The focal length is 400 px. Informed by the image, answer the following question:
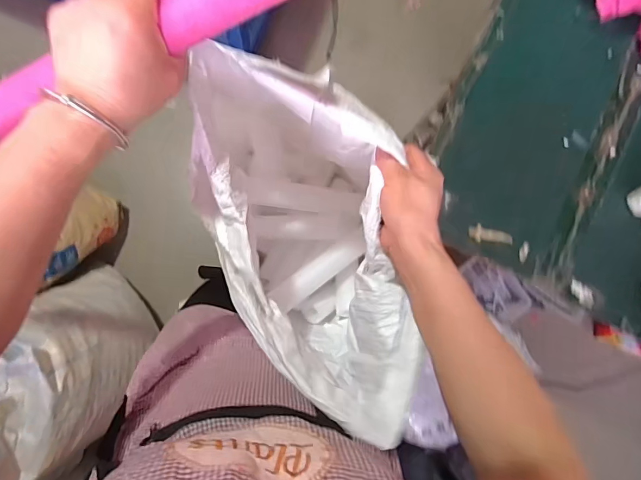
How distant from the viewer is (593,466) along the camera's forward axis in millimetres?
1434

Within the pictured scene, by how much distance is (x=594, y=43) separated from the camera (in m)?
0.652

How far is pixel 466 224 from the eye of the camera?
24.37 inches

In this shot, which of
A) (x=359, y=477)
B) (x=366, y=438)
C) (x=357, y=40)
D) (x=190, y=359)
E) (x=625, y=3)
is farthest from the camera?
(x=357, y=40)

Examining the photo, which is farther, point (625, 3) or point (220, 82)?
point (625, 3)

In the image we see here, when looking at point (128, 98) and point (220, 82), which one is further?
point (220, 82)

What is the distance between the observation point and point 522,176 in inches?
24.75

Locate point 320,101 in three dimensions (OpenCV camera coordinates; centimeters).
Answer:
(0.0, -13.2, 37.6)

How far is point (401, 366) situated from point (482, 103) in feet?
1.470

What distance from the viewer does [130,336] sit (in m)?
0.969

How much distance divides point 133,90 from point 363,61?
1.153 meters

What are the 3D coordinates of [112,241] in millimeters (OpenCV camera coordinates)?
(-607, 4, 1153)

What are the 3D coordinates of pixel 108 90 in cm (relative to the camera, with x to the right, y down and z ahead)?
(-14.7, -10.4, 27.6)

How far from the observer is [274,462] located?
0.272 metres

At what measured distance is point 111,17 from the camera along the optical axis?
264mm

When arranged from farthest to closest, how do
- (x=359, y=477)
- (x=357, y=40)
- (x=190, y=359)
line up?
1. (x=357, y=40)
2. (x=190, y=359)
3. (x=359, y=477)

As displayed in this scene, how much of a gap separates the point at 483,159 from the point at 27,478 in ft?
3.261

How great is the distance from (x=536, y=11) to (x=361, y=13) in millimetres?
790

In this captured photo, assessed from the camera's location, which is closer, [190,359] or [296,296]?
[190,359]

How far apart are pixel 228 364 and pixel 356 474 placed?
257mm

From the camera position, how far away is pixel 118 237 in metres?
1.161

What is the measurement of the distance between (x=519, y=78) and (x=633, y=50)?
0.718ft

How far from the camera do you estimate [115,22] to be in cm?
26.5
